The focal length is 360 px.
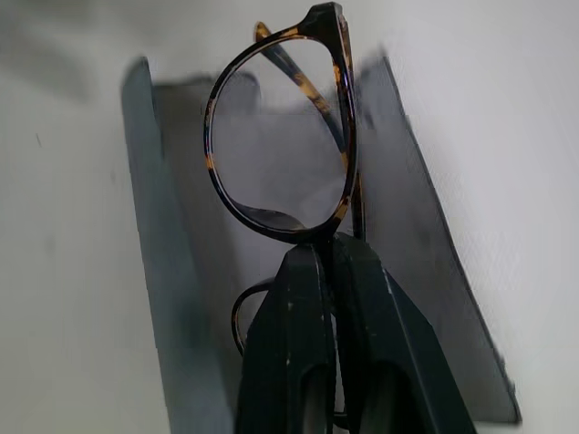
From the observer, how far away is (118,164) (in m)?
0.15

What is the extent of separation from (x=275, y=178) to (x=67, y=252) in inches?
3.44

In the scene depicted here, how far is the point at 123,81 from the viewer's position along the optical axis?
0.15 meters

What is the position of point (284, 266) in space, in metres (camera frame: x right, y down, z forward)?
(-0.001, 0.011, 0.079)

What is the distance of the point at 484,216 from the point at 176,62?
18.0 cm

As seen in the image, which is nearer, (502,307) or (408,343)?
(408,343)

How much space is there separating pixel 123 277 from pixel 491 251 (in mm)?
183

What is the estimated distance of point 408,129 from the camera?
195mm

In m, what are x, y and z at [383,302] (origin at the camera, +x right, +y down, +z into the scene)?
(0.018, 0.016, 0.067)

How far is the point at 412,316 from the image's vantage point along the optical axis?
6.6 cm

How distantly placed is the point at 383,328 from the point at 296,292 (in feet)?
0.06

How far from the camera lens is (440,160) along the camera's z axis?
19.8 centimetres

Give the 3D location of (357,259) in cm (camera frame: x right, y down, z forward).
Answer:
(1.5, 0.9, 7.8)

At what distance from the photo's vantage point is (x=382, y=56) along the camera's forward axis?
0.20m

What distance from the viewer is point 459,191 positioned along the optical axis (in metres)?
0.20

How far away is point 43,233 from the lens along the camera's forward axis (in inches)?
5.22

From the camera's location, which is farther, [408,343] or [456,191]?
[456,191]

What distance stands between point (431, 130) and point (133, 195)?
161 mm

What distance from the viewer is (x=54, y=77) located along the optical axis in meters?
0.15

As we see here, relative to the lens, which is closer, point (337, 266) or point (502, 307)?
point (337, 266)
